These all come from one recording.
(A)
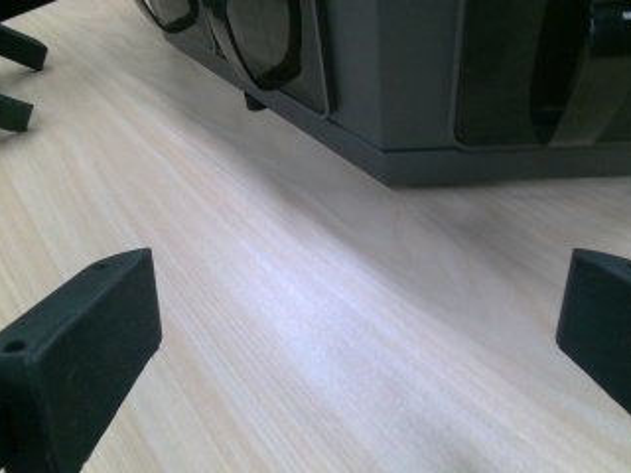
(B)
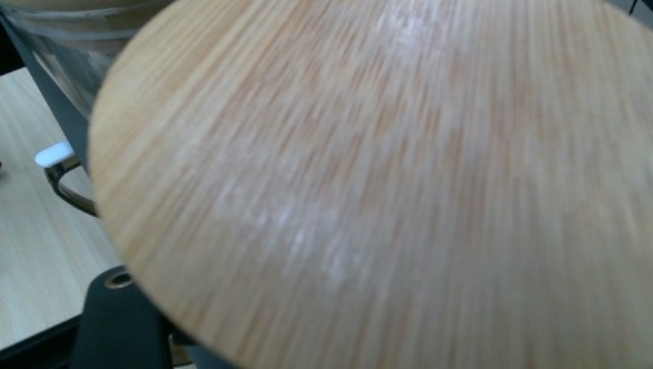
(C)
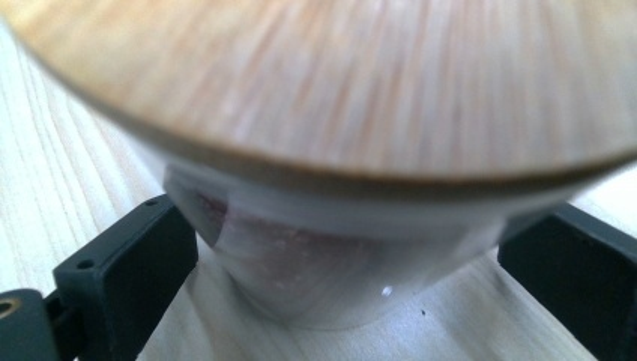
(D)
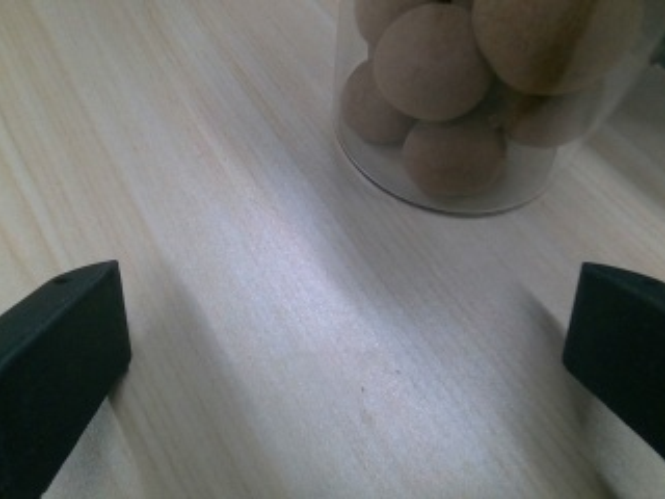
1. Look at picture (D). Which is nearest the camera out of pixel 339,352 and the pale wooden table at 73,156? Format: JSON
{"estimate": "pixel 339,352"}
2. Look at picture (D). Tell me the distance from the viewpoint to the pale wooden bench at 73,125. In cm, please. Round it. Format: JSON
{"estimate_cm": 13}
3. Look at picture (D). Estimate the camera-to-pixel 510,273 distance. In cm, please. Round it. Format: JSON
{"estimate_cm": 12}
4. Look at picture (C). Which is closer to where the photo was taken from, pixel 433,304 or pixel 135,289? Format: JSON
{"estimate": "pixel 135,289"}
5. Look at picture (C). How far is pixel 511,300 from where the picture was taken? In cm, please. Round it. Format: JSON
{"estimate_cm": 11}
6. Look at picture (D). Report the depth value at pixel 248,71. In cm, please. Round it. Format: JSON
{"estimate_cm": 15}
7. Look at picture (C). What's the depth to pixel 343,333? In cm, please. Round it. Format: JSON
{"estimate_cm": 9}
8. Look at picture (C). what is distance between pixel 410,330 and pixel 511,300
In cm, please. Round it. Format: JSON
{"estimate_cm": 3}
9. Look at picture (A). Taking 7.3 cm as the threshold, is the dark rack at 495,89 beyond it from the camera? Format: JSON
{"estimate": true}
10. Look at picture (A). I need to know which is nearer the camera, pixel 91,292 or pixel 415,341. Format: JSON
{"estimate": "pixel 91,292"}
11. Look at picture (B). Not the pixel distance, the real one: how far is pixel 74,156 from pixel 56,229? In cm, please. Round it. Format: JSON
{"estimate_cm": 13}
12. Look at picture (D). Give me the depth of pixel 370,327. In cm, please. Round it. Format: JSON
{"estimate_cm": 11}
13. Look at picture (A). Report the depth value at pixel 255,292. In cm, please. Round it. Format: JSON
{"estimate_cm": 19}
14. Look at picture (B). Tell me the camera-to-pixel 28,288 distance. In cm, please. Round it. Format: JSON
{"estimate_cm": 23}
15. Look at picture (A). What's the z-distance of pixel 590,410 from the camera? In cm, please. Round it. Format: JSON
{"estimate_cm": 14}
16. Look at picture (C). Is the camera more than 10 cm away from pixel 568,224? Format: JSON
{"estimate": false}
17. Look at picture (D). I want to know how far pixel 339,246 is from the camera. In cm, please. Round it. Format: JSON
{"estimate_cm": 12}
